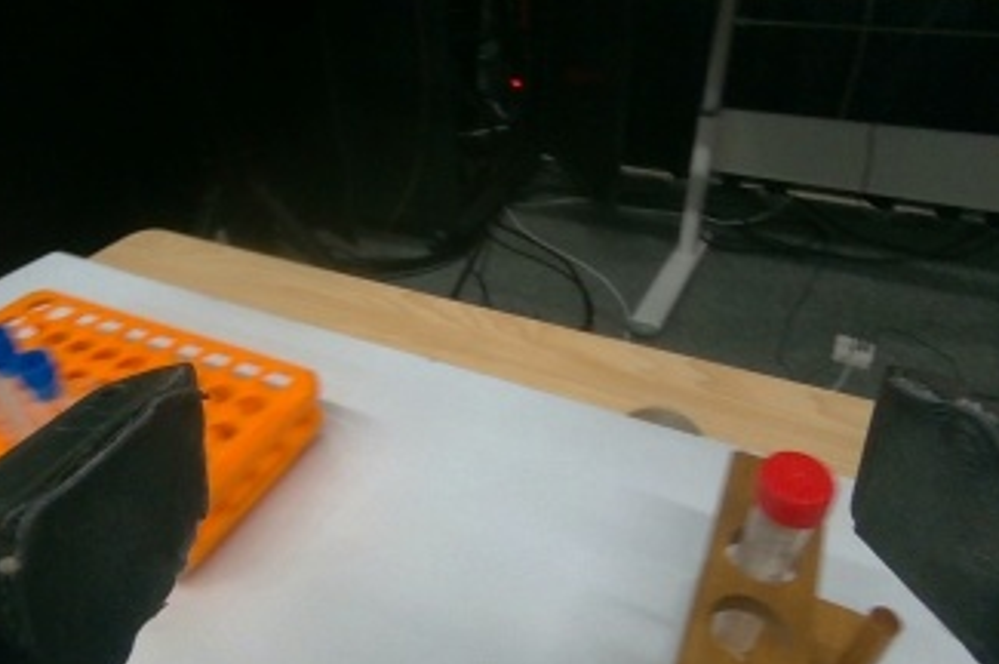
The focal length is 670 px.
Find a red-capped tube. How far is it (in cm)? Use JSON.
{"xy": [785, 517], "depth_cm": 18.6}
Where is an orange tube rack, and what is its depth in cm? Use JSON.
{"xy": [262, 438], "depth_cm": 33.8}
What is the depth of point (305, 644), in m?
0.293
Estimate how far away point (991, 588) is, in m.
0.069
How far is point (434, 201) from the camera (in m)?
1.678
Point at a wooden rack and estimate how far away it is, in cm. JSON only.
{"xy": [773, 644], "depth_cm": 19.5}
